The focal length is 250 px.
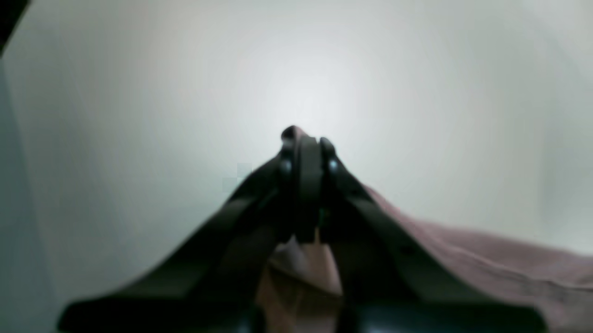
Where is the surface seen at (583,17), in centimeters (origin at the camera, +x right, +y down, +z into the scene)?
(28.2, -15.2, 24.3)

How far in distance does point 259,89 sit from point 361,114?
84mm

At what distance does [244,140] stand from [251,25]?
0.102 meters

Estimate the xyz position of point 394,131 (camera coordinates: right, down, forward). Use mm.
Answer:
(75, -31, 203)

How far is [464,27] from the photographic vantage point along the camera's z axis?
0.228 m

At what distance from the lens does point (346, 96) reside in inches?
8.11

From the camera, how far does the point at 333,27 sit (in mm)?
218

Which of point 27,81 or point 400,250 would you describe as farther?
point 27,81

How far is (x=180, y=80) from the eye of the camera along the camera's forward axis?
0.197 m

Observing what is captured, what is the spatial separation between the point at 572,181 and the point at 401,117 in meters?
0.155

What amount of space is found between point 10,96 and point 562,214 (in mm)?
439

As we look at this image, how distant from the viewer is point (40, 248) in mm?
166

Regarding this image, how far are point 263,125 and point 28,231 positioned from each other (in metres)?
0.176

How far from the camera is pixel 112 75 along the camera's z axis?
193 mm

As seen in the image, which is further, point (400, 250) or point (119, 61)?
point (119, 61)

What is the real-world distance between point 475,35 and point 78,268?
0.366 m

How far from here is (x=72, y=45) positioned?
19.4 cm

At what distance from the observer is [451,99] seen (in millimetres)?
213

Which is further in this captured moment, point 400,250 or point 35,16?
point 35,16

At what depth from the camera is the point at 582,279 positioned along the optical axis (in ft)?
0.579

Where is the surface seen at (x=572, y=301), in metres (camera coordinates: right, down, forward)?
(0.192, 0.094, 0.174)
